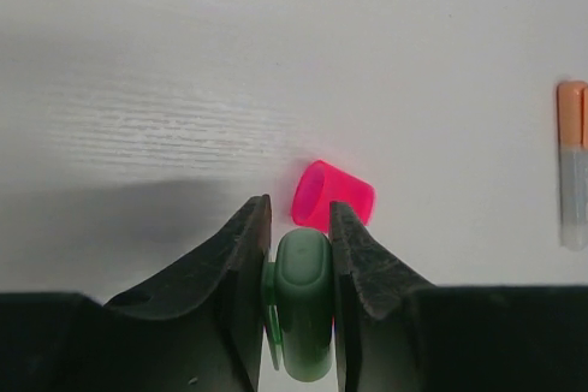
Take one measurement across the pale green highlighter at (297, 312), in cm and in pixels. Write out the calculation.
True size ≈ 4.1 cm
Endpoints: (297, 229), (297, 379)
Apparent size = 379 - 229 = 150 px
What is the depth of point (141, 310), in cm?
6.4
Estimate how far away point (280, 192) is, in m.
0.182
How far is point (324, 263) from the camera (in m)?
0.114
